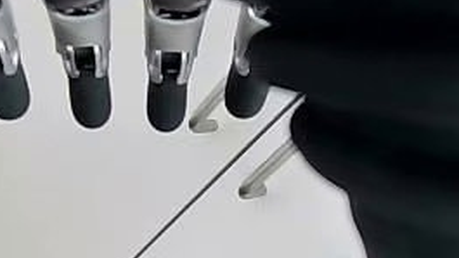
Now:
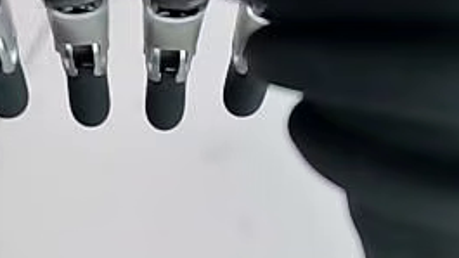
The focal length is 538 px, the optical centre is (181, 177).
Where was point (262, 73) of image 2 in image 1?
on the gripper
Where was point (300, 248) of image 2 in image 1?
out of view
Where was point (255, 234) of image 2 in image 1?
out of view
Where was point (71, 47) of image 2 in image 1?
on the gripper
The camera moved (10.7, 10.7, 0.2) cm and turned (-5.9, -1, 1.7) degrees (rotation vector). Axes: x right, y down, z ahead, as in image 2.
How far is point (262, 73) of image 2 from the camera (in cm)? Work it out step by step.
Match in image 1: it moves with the camera, so can't triangulate
Depth ≈ 7.1 cm
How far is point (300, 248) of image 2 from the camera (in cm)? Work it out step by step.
Match in image 1: out of view, so can't triangulate
Depth ≈ 37.0 cm
